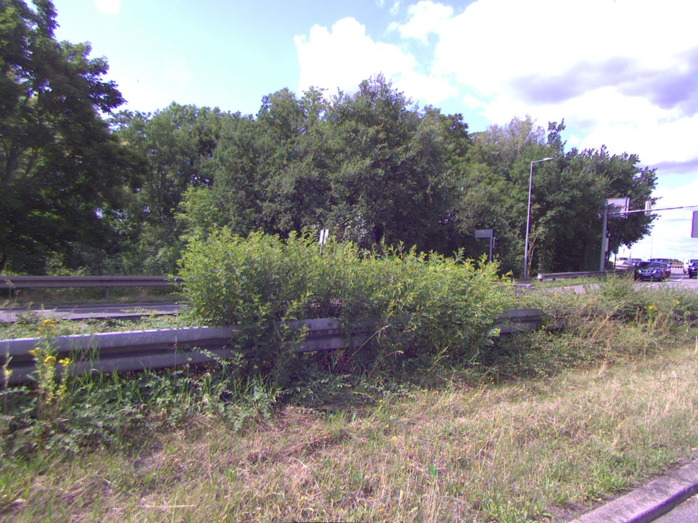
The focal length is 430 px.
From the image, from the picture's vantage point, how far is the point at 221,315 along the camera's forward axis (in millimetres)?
3527

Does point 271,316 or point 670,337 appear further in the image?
point 670,337

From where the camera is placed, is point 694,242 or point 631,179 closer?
point 694,242

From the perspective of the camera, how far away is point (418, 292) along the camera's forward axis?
4.58m

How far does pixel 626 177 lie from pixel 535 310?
1774 inches

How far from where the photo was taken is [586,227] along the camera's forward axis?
4236cm

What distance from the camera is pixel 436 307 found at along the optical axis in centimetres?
458

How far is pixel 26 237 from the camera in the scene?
1389 centimetres

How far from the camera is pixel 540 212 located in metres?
36.2

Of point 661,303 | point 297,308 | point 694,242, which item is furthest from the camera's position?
point 694,242

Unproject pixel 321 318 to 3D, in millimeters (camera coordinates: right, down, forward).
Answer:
(-269, 519, 4066)

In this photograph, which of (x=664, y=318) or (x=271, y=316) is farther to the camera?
(x=664, y=318)

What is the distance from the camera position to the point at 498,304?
4950mm

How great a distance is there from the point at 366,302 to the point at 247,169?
26193 mm

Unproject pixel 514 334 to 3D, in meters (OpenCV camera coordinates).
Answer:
(1.97, 0.85, 5.28)

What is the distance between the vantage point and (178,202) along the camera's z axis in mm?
31472

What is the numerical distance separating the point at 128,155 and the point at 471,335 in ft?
48.2

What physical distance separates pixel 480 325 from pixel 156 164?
40.8 m

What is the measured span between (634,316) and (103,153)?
14559 millimetres

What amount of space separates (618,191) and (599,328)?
4219 cm

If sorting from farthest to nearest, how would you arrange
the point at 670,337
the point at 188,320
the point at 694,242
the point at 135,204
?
the point at 135,204 → the point at 694,242 → the point at 670,337 → the point at 188,320

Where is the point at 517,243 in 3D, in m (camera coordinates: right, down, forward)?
(13.54, -1.39, 35.48)

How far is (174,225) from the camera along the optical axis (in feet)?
110
